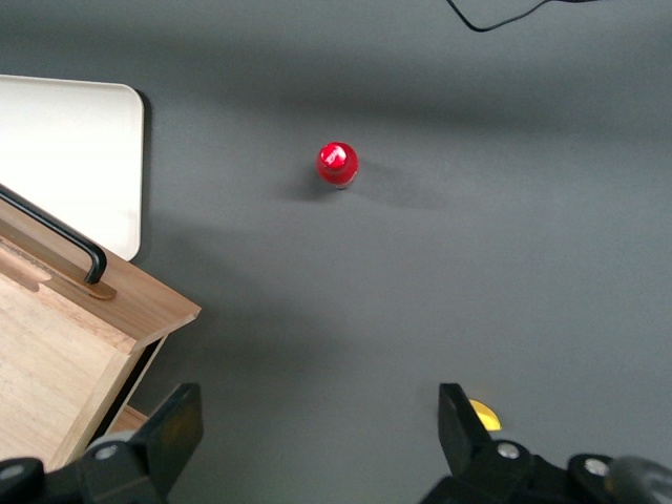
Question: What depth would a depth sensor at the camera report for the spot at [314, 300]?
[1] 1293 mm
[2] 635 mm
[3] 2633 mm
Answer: [2] 635 mm

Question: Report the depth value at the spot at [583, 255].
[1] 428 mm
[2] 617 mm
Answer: [2] 617 mm

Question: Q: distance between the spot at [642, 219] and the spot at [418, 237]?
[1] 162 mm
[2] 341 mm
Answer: [2] 341 mm

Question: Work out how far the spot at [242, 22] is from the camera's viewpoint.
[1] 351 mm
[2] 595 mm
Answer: [2] 595 mm

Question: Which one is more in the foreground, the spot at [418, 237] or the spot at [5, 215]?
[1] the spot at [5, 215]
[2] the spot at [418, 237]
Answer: [1] the spot at [5, 215]

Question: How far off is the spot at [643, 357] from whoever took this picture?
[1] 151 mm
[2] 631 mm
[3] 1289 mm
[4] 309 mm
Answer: [2] 631 mm

